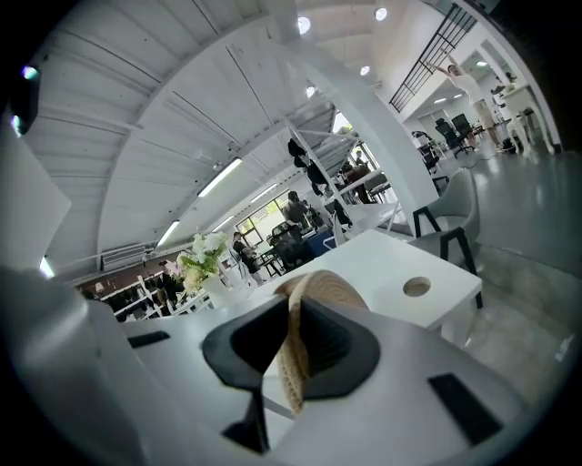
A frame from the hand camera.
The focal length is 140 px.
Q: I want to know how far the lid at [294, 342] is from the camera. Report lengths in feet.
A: 0.3
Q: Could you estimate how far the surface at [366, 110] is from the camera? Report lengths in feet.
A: 2.4
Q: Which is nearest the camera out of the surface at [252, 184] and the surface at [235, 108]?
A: surface at [235, 108]
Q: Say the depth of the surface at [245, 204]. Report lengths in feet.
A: 15.1
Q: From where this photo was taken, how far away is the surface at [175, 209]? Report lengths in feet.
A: 9.3
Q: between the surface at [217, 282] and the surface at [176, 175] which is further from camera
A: surface at [176, 175]
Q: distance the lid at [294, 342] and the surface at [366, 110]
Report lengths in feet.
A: 4.2
